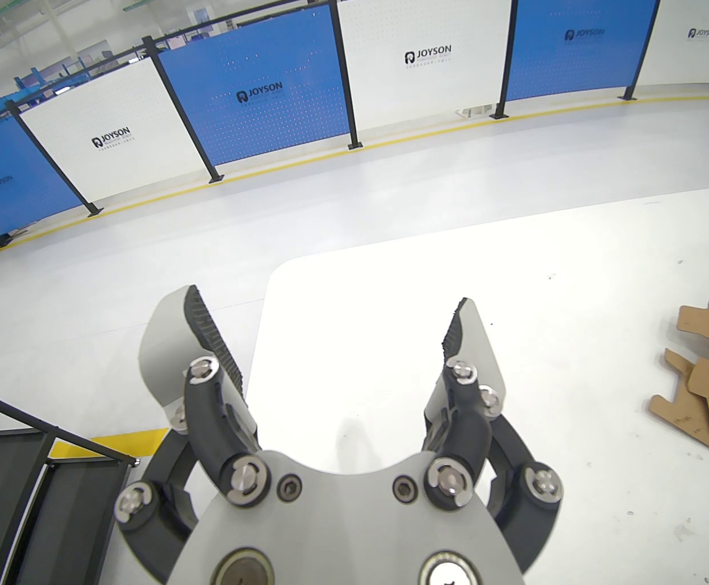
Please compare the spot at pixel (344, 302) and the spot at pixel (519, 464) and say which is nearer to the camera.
The spot at pixel (519, 464).

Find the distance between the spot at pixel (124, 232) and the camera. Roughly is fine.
2.3 metres.

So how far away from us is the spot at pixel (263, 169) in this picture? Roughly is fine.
2.7 metres.

